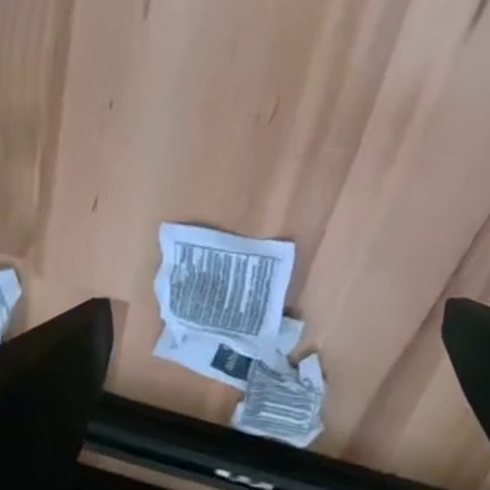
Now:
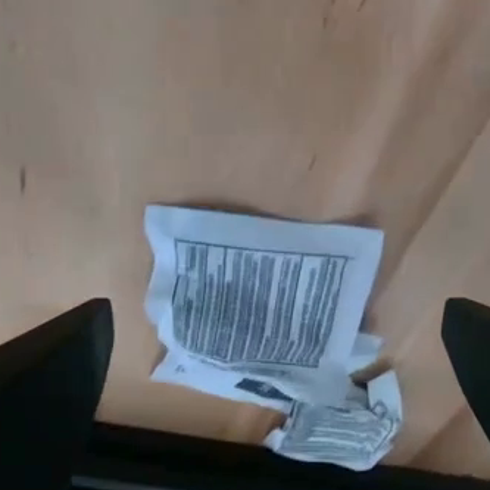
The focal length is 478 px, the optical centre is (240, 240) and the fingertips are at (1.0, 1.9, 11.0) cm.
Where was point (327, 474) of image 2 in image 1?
[275, 450]
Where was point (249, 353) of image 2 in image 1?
[214, 320]
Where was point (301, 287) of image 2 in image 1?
[247, 276]
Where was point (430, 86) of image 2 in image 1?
[311, 162]
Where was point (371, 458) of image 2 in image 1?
[307, 436]
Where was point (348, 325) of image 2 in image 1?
[276, 305]
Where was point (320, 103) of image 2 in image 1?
[254, 169]
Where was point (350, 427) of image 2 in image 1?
[288, 401]
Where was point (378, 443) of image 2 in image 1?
[311, 419]
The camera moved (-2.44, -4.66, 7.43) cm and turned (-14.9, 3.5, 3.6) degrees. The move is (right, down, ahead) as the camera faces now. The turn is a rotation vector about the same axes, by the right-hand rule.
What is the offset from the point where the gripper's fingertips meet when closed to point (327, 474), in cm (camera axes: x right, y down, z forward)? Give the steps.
Same point in image 1: (275, 450)
Lens distortion: small
Corrected for the turn = (275, 450) rotated by (14.9, -3.5, -3.6) degrees = (252, 312)
Disparity in y = 312 - 474 = -162 px
Pixels from centre = 312 - 240 = 72 px
Depth = (focal length * move down - pixels from centre * move ahead) / disparity = (478 * (-4.66) - 72 * 7.43) / (-162) = (-2227.48 - 534.96) / (-162) = -2762.44 / (-162) = 17.1 cm
Right of the camera = (x - centre x) * depth / focal length = (327 - 240) * 17.1 / 478 = 3.1 cm
Down from the camera = (y - centre y) * depth / focal length = (474 - 240) * 17.1 / 478 = 8.4 cm
From the fingertips = (right, down, depth) - fingertips = (3.1, 8.4, 17.1) - (1.0, 1.9, 11.0) = (2.1, 6.5, 6.1) cm
Between the fingers? no
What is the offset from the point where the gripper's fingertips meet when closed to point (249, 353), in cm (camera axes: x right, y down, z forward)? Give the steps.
Same point in image 1: (214, 320)
Lens distortion: small
Corrected for the turn = (214, 320) rotated by (14.9, -3.5, -3.6) degrees = (186, 197)
Disparity in y = 197 - 353 = -156 px
Pixels from centre = 197 - 240 = -43 px
Depth = (focal length * move down - pixels from centre * move ahead) / disparity = (478 * (-4.66) - (-43) * 7.43) / (-156) = (-2227.48 - (-319.49)) / (-156) = -1907.99 / (-156) = 12.2 cm
Right of the camera = (x - centre x) * depth / focal length = (249 - 240) * 12.2 / 478 = 0.2 cm
Down from the camera = (y - centre y) * depth / focal length = (353 - 240) * 12.2 / 478 = 2.9 cm
From the fingertips = (right, down, depth) - fingertips = (0.2, 2.9, 12.2) - (1.0, 1.9, 11.0) = (-0.8, 1.0, 1.2) cm
Between the fingers? maybe
